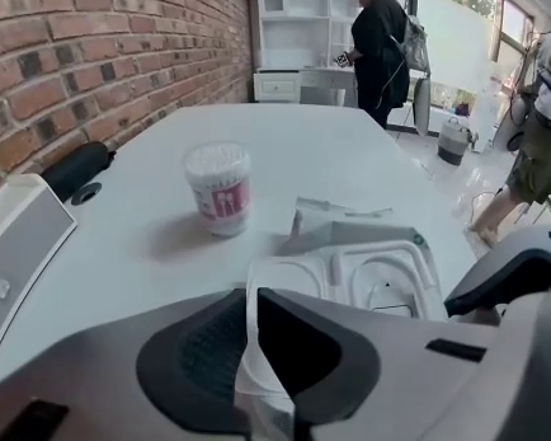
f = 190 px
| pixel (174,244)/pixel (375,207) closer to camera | pixel (174,244) |
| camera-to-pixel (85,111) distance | 230 mm |
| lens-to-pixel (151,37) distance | 334 mm |
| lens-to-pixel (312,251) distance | 138 mm |
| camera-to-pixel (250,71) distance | 1682 mm |
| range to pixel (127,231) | 176 mm |
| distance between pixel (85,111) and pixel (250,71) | 2011 mm |
